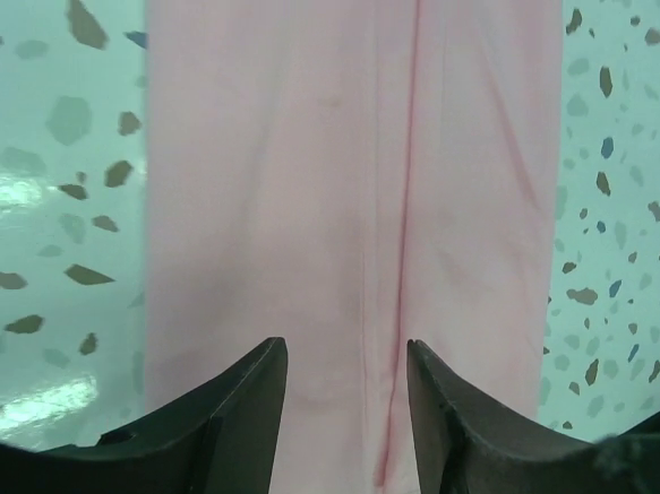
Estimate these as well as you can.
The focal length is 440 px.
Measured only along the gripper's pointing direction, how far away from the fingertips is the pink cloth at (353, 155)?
126 millimeters
